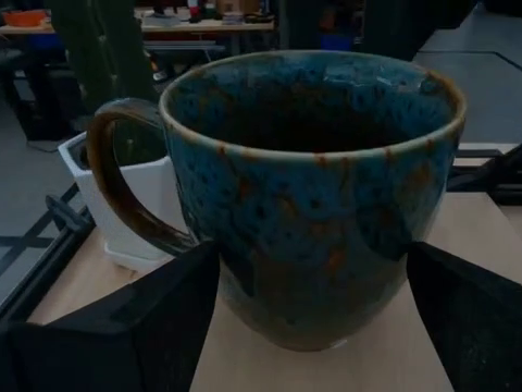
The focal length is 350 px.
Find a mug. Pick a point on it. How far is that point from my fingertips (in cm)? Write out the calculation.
Where the fingertips would meet: pixel (321, 261), depth ≈ 11.0 cm
Mug: pixel (313, 196), depth ≈ 8.4 cm
Forward = object depth - fingertip depth = 8.4 - 11.0 = -2.6 cm
Right of the fingertips ≈ -0.4 cm
Down from the fingertips ≈ -2.0 cm
Distance = sqrt(forward^2 + right^2 + down^2) = sqrt((-2.6)^2 + (-0.4)^2 + (-2.0)^2) = 3.3 cm
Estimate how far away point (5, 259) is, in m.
1.58
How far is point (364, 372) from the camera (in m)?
0.15
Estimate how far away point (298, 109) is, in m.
0.17
